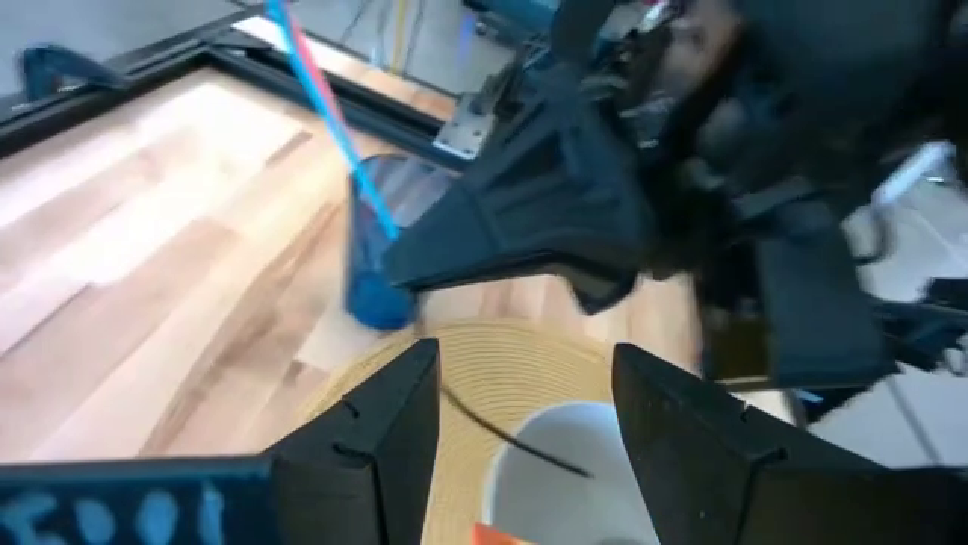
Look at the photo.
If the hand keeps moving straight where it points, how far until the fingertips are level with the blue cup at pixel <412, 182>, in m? 0.276 m
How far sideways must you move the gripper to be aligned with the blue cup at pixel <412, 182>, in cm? Left: 6.9 cm
